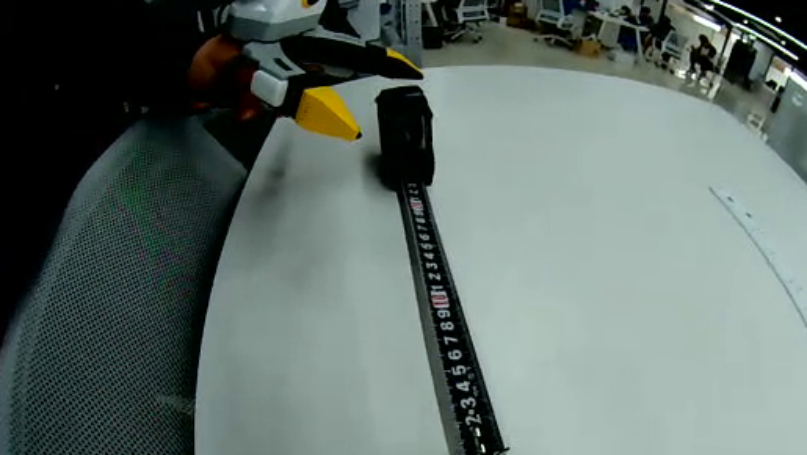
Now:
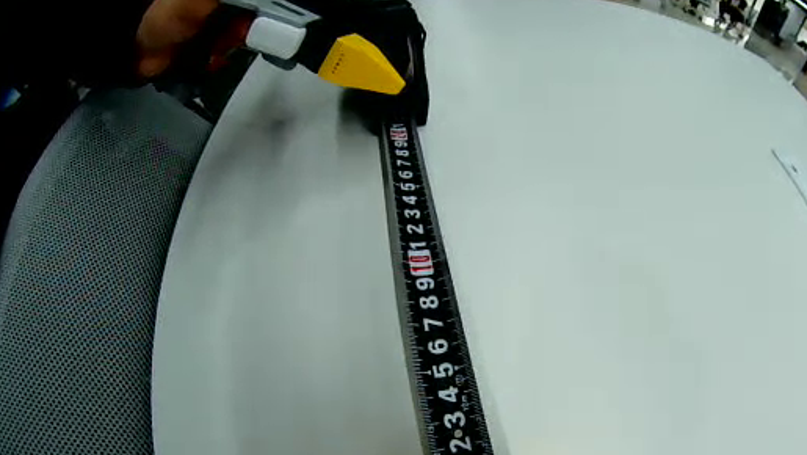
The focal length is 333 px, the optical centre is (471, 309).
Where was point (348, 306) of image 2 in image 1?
[376, 299]
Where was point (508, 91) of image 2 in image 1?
[489, 156]
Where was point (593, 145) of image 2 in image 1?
[551, 194]
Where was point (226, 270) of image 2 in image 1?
[273, 273]
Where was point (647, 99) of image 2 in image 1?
[598, 157]
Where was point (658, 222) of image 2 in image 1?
[599, 245]
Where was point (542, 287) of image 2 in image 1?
[513, 288]
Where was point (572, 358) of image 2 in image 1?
[535, 333]
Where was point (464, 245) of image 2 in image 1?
[458, 261]
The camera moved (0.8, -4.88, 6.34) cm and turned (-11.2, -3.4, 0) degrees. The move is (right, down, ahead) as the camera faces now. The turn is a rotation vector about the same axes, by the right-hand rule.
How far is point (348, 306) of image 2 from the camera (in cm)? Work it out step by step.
Match in image 1: (376, 299)
Lens distortion: small
Corrected for the turn = (376, 299) rotated by (11.2, 3.4, 0) degrees = (395, 233)
Parallax in y = 233 - 306 = -73 px
Pixels from centre = 233 - 309 = -76 px
Depth = (focal length * move down - pixels from centre * move ahead) / parallax = (333 * (-4.88) - (-76) * 6.34) / (-73) = (-1625.04 - (-481.84)) / (-73) = -1143.2 / (-73) = 15.7 cm
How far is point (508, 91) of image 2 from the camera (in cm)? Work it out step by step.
Match in image 1: (489, 156)
Lens distortion: too large to triangulate
Depth by eye: about 21.3 cm
